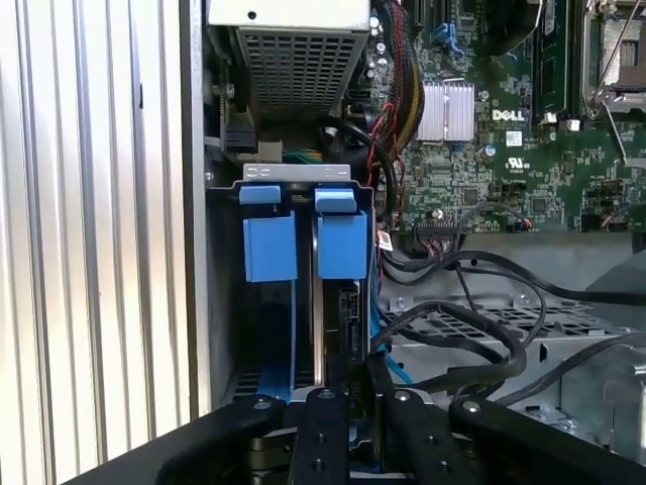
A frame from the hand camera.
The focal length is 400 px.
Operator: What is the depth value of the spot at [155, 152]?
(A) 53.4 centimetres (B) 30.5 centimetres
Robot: (B)
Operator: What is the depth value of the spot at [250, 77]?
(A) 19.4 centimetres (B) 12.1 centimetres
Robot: (A)
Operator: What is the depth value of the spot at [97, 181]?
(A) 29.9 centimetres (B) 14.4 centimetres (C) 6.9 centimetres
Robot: (A)
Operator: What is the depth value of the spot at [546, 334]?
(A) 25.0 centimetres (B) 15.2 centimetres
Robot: (A)
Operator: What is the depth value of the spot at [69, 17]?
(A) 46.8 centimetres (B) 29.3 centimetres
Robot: (B)
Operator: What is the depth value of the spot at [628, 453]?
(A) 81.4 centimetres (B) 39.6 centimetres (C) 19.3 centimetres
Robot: (C)
